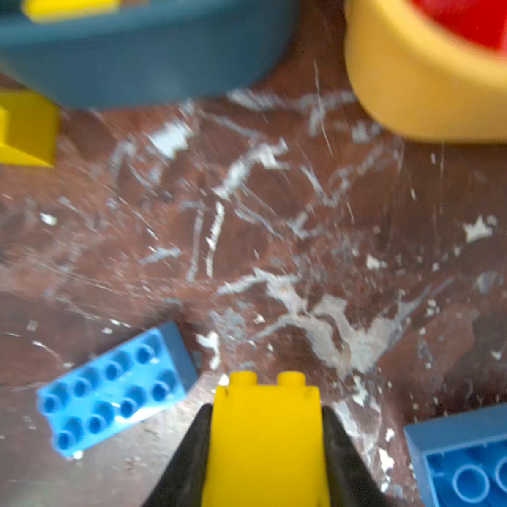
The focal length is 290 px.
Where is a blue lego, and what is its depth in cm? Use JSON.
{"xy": [141, 377], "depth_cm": 12.7}
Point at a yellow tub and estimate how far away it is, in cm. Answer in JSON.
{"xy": [442, 90], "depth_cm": 8.8}
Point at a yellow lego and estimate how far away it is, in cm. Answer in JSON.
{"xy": [0, 124], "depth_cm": 12.8}
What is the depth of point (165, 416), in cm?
14.5
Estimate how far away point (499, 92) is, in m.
0.08
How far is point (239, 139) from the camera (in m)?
0.15
